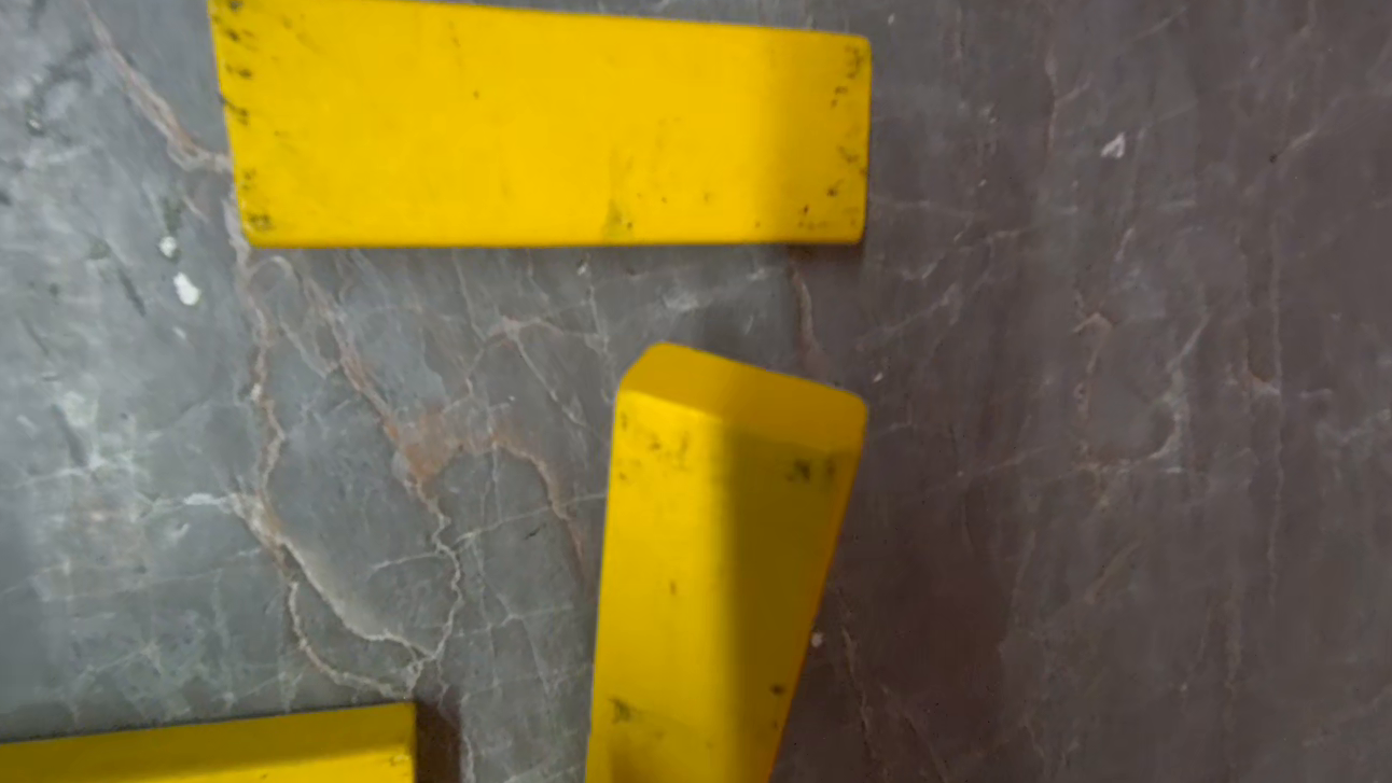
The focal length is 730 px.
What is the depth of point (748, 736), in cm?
10.2
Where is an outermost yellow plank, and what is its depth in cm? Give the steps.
Location: (425, 123)
Endpoints: (227, 114), (867, 143)
Apparent size = sqrt((867 - 227)^2 + (143 - 114)^2) = 641 px
Actual size: about 9.0 cm
Depth = focal length * actual size / apparent size = 730 * 9.0 / 641 = 10.2 cm
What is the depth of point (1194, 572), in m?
0.188
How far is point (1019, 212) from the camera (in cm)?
14.9
